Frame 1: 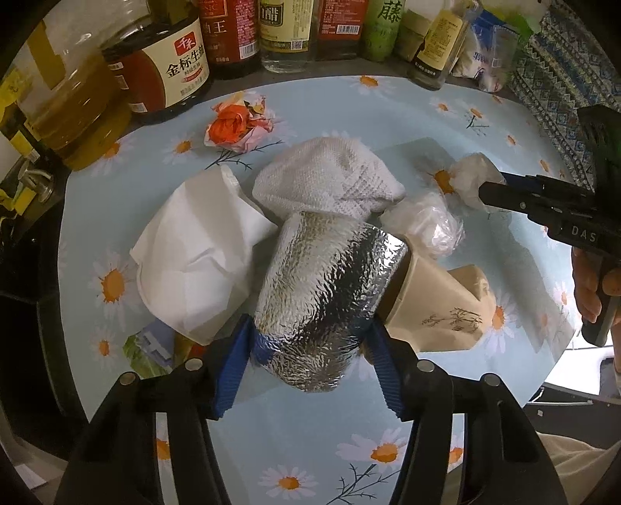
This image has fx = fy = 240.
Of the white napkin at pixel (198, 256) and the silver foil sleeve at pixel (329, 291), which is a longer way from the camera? The white napkin
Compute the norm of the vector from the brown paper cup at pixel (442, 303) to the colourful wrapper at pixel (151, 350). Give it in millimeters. About 167 mm
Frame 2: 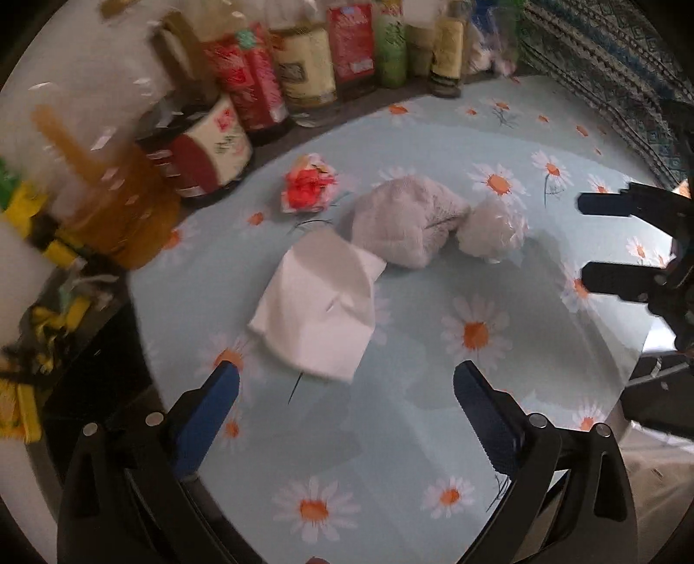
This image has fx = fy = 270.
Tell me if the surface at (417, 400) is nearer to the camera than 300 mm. Yes
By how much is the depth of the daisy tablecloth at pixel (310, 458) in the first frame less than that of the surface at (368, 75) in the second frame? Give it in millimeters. 140 mm
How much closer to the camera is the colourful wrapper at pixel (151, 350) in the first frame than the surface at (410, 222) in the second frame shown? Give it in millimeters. 54 mm
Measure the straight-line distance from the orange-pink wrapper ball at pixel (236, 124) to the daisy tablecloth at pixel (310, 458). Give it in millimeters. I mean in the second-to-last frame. About 239 mm
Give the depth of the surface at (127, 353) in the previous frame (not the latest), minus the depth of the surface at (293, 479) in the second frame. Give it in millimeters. -49 mm
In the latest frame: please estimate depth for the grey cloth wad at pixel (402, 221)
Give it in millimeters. About 171 mm
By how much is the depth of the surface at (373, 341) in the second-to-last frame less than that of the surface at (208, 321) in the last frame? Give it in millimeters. 108 mm
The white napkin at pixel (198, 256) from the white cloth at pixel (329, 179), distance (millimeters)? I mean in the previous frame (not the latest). About 84 mm
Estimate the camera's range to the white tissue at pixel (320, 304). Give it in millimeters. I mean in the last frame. About 165 mm
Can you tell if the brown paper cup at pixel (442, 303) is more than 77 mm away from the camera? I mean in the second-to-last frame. Yes
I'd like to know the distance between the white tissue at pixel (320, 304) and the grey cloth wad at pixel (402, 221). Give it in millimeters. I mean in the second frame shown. About 76 mm
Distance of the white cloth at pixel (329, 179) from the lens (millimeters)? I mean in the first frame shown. About 128 mm
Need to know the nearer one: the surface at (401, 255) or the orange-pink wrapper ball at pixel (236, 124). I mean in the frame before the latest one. The surface at (401, 255)
